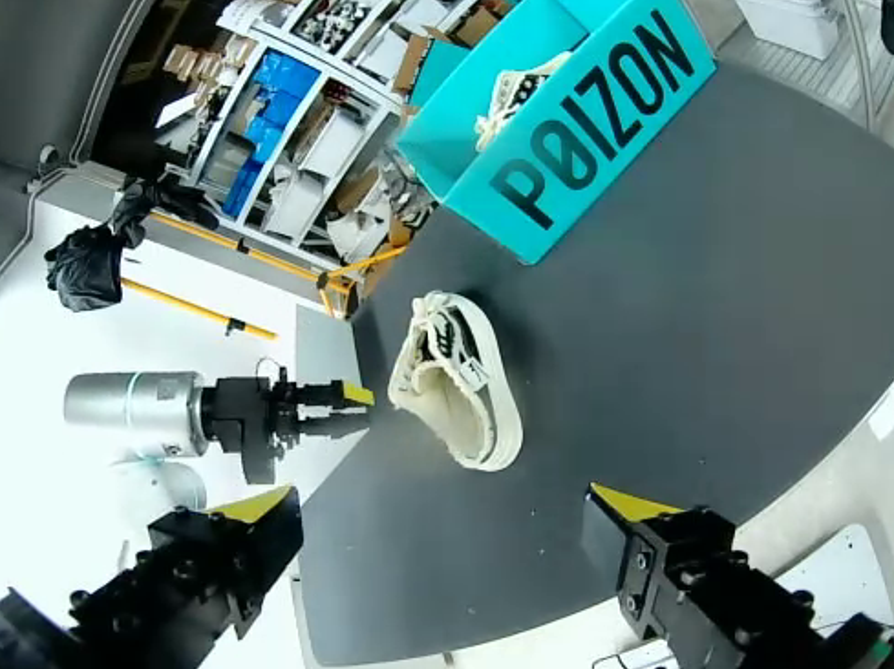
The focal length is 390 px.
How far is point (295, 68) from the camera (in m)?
1.527
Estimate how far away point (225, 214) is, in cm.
213.8
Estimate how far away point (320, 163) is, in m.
2.040
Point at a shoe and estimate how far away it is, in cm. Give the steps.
Pixel: (450, 381)
Opposite edges: (391, 403), (503, 368)
Apparent span = sqrt((503 - 391)**2 + (403 - 368)**2) = 117 px
Physical span ~ 13.3 cm
Distance = focal length * physical span / apparent span = 390 * 13.3 / 117 = 44.3 cm
